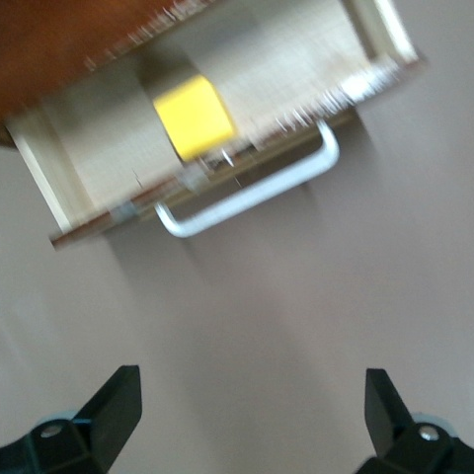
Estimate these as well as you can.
Operator: which way to nudge the arm for the white handle @ (x=322, y=160), left or right
Robot: right
Operator: does the small bright yellow cube @ (x=193, y=113) fall within 10 cm of gripper tips
Answer yes or no.
Robot: no
